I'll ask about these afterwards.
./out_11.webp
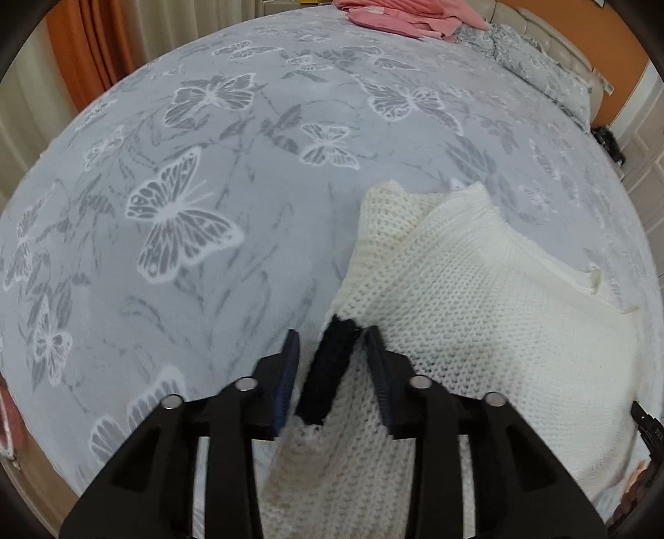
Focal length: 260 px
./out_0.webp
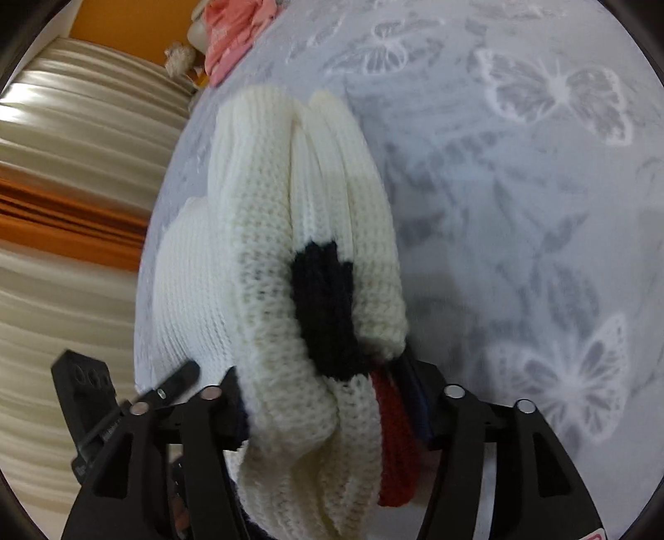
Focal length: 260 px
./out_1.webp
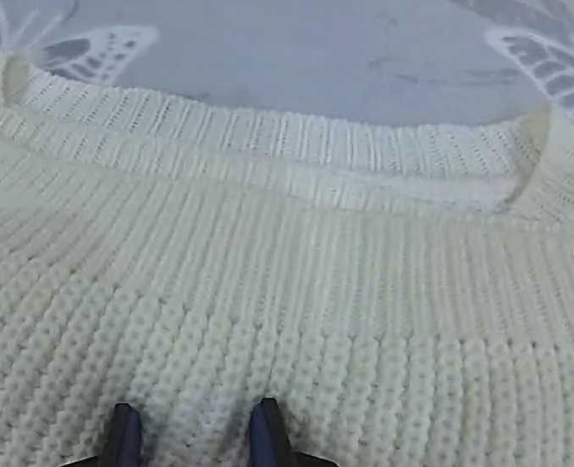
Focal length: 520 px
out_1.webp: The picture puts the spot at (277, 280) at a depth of 12.9 cm.
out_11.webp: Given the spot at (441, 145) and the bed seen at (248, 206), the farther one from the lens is the spot at (441, 145).
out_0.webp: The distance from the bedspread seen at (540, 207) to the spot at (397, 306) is 8.1 cm.
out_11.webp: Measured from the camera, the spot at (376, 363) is 9.4 cm away.
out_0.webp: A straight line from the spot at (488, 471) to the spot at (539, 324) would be 6.7 cm long.
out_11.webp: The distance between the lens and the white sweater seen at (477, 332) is 12.1 cm.
